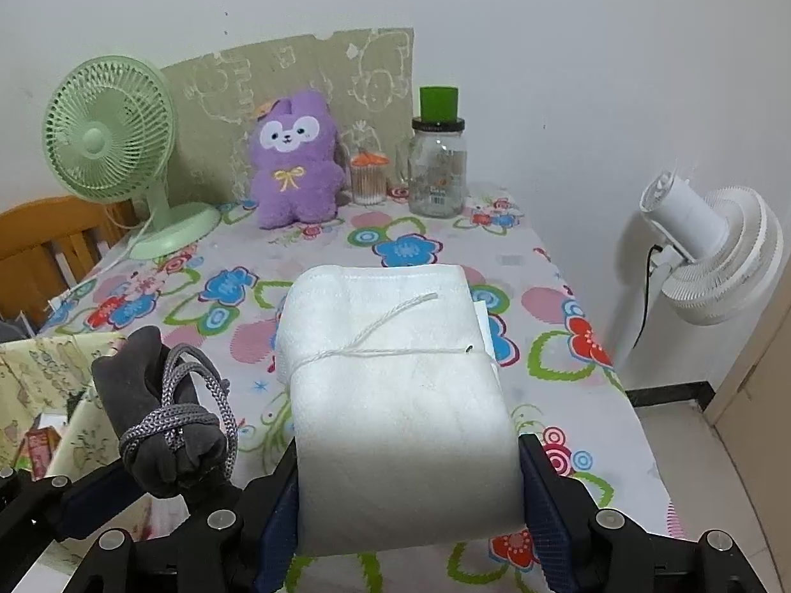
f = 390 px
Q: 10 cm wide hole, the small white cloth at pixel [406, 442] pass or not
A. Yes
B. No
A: A. Yes
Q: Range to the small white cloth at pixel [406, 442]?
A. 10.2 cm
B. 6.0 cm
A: A. 10.2 cm
